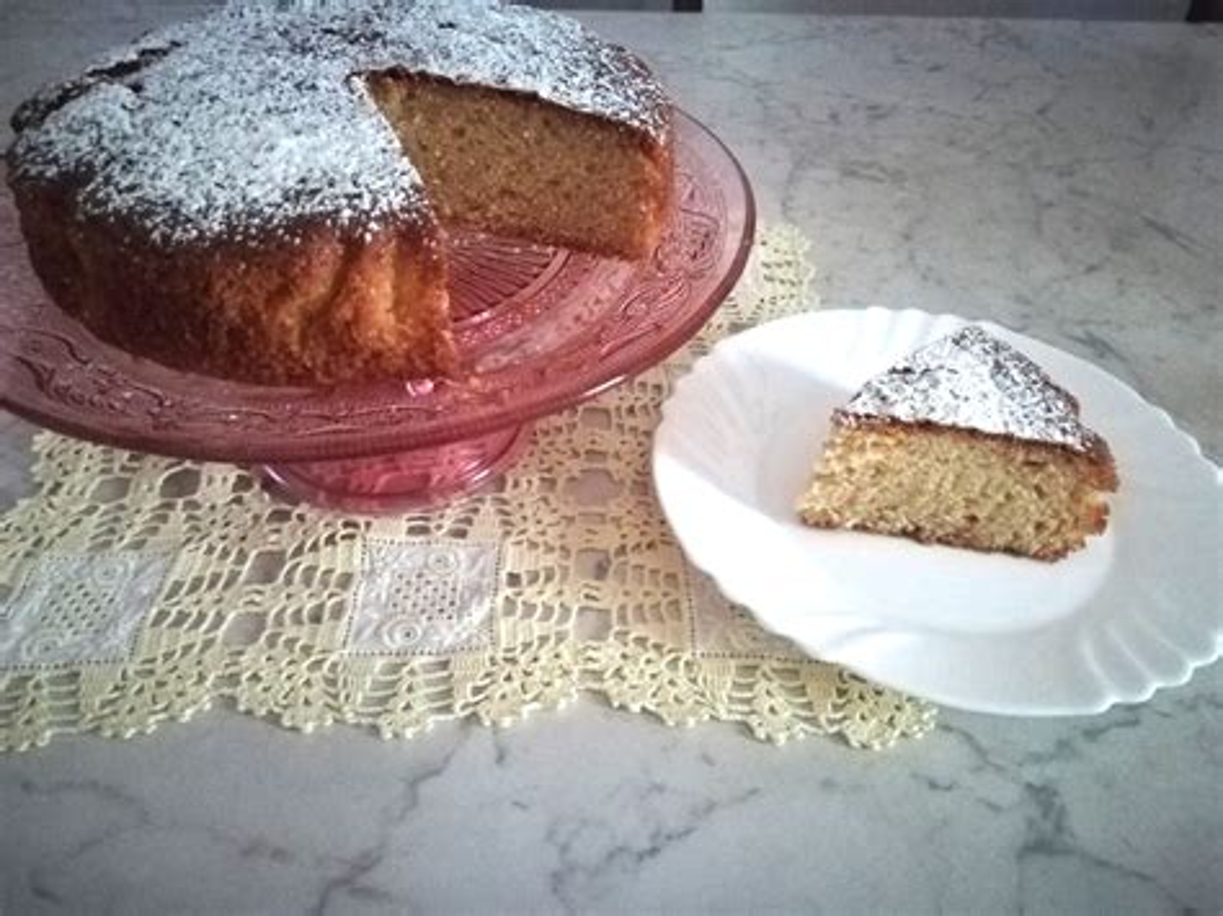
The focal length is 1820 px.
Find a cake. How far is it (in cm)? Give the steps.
Pixel: (963, 455)
Opposite edges: (826, 445), (1113, 465)
Span in the image = √((1113 − 826)² + (465 − 445)²) = 288 px
Physical span ≈ 10.2 cm
Depth = focal length × physical span / span in the image = 1820 × 10.2 / 288 = 64.5 cm
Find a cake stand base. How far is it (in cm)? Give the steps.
Pixel: (398, 476)
Opposite edges: (269, 488), (530, 439)
Span in the image = √((530 − 269)² + (488 − 439)²) = 266 px
Physical span ≈ 10.1 cm
Depth = focal length × physical span / span in the image = 1820 × 10.1 / 266 = 69.1 cm
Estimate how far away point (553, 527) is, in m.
0.68
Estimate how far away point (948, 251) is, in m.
0.86
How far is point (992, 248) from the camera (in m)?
0.86
